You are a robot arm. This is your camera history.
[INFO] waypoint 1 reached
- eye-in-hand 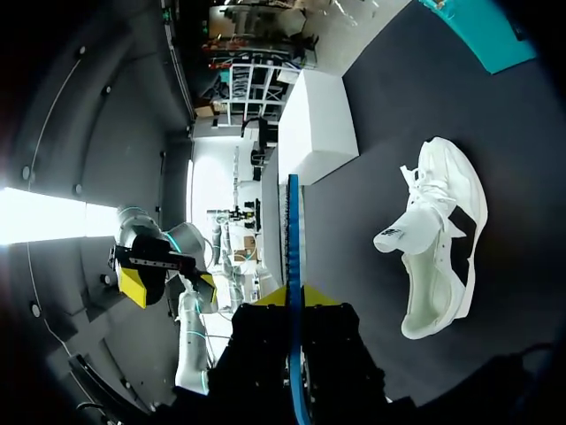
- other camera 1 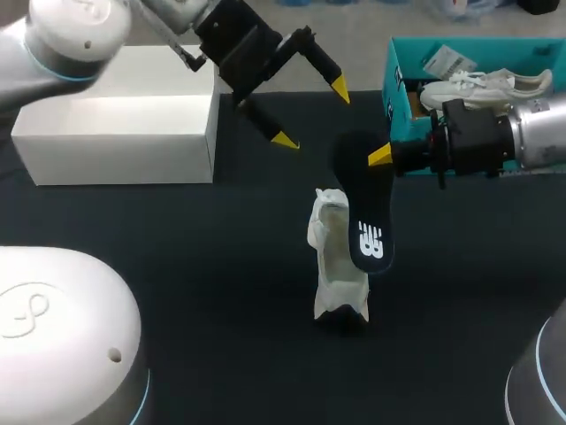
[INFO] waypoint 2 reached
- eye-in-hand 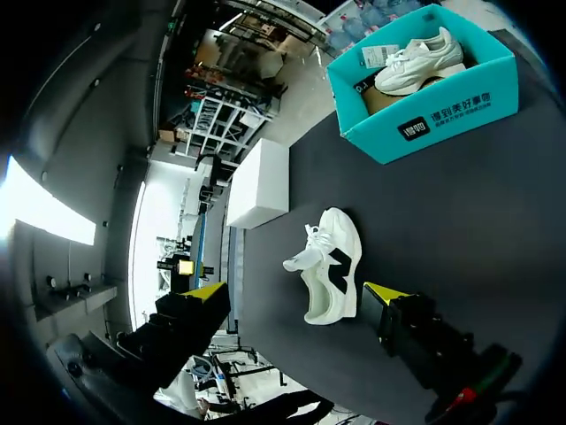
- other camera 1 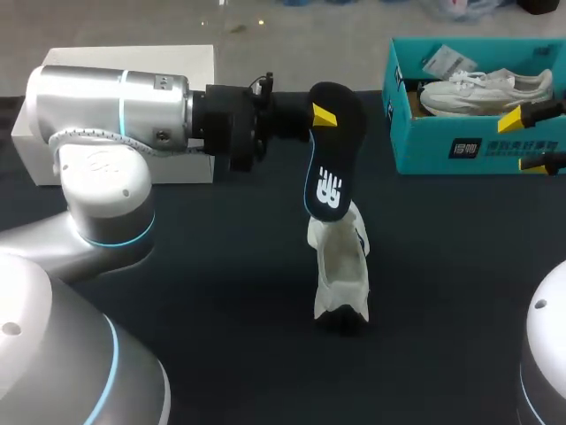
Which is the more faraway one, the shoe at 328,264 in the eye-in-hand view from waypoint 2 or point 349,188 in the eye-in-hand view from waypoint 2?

point 349,188 in the eye-in-hand view from waypoint 2

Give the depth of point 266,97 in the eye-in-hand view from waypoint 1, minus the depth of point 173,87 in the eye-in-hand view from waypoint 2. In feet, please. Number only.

4.3

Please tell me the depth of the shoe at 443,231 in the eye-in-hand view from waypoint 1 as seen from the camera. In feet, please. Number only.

0.5

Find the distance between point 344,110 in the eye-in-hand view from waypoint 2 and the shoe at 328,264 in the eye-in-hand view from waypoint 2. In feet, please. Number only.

1.1

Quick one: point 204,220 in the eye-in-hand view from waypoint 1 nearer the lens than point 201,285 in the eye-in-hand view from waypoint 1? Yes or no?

no

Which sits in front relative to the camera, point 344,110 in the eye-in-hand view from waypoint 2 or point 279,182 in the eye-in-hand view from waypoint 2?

point 344,110 in the eye-in-hand view from waypoint 2

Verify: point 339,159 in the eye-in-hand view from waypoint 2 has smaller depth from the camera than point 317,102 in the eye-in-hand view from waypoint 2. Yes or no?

yes

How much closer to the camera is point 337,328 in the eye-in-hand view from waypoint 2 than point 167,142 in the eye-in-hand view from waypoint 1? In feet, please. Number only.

11.2

